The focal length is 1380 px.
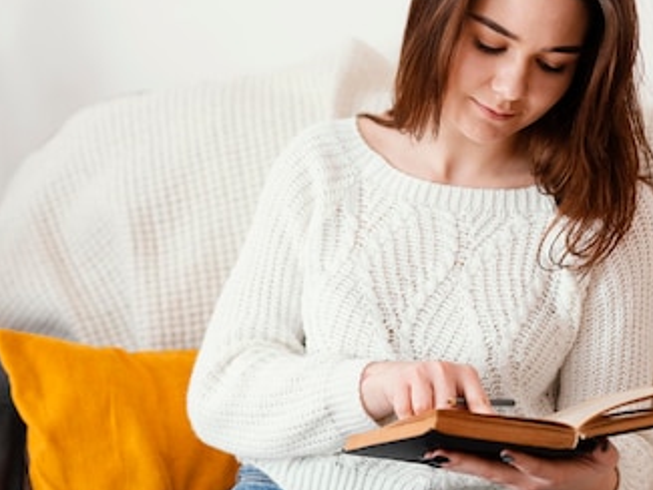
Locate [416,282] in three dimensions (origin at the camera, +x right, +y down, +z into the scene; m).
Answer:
(0.09, 0.04, 1.46)

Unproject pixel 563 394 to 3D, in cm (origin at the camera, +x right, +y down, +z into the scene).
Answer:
(25, 16, 148)

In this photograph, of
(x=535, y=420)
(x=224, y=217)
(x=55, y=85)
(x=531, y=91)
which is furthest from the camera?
(x=55, y=85)

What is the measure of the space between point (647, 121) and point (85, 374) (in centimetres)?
73

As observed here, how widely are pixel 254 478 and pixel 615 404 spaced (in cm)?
49

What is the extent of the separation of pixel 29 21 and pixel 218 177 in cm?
69

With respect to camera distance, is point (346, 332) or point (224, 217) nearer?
point (346, 332)

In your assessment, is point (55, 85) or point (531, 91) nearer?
point (531, 91)

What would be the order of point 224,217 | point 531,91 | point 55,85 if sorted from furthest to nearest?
1. point 55,85
2. point 224,217
3. point 531,91

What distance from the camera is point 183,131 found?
1850 mm

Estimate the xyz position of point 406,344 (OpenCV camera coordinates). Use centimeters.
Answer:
(8, 10, 144)

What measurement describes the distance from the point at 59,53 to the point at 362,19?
1.83ft

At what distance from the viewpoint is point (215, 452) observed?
5.42ft

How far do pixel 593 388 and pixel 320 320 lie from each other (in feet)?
0.95

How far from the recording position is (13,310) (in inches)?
72.7

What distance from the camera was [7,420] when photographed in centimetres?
163

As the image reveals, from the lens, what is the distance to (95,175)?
1.87m

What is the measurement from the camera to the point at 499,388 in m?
1.43

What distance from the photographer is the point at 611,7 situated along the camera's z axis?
1391 mm

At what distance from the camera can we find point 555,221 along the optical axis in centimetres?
147

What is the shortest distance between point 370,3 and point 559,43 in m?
0.69

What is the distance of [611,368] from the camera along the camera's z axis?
145 centimetres

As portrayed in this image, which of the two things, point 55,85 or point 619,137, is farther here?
point 55,85
